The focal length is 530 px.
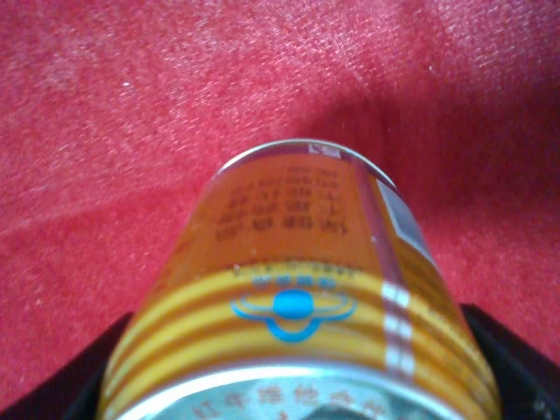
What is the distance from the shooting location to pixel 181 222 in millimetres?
218

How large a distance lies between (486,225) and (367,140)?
0.195ft

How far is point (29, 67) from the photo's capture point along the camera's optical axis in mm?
196

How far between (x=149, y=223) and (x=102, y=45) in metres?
0.071

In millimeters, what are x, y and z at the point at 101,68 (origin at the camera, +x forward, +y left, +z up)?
(194, 64, 50)

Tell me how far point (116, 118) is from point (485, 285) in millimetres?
162

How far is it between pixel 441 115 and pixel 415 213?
0.040 m

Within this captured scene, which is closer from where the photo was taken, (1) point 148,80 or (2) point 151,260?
(1) point 148,80

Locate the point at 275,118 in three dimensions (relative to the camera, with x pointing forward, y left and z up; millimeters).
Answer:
(198, 1, 33)

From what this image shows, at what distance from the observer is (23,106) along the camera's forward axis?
20.2cm

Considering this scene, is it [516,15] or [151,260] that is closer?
[516,15]

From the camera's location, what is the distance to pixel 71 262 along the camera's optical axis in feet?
0.756

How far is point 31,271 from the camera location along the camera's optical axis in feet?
0.766

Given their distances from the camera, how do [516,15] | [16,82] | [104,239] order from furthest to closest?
[104,239]
[16,82]
[516,15]

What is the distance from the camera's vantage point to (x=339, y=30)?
183mm

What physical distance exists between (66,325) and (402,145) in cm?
16.9

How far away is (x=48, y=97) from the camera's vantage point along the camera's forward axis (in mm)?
200

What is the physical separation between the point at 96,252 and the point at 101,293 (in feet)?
0.069

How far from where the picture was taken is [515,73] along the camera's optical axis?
18.6 cm

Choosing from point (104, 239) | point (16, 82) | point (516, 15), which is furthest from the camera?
point (104, 239)

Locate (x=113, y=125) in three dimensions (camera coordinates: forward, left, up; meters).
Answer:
(0.203, 0.063, 0.031)

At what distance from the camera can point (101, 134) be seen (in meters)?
0.205
